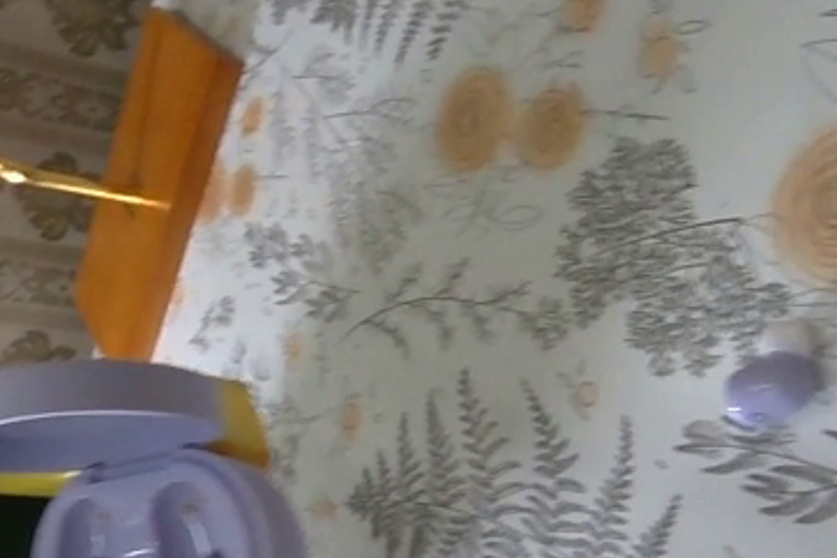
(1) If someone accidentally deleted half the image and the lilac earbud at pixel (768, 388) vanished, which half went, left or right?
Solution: right
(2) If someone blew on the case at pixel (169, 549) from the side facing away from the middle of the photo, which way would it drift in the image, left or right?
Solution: right
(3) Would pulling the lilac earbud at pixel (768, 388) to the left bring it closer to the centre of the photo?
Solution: yes
